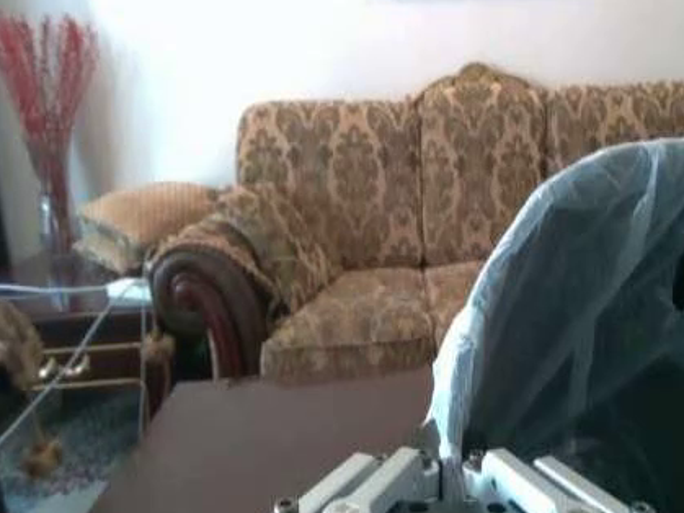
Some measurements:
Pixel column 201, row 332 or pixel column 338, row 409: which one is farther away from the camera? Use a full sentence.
Given pixel column 201, row 332 and pixel column 338, row 409, the farther one from the lens is pixel column 201, row 332.
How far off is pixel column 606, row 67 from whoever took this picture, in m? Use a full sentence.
The depth of pixel column 606, row 67 is 2.34 m.
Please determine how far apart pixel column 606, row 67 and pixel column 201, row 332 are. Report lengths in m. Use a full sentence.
The 3D distance between pixel column 606, row 67 and pixel column 201, row 332 comes to 1.96 m.
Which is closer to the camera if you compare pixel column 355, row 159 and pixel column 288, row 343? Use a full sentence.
Of pixel column 355, row 159 and pixel column 288, row 343, the camera is closer to pixel column 288, row 343.
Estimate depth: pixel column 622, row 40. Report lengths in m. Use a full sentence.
From where the picture was taken, pixel column 622, row 40 is about 2.31 m away.
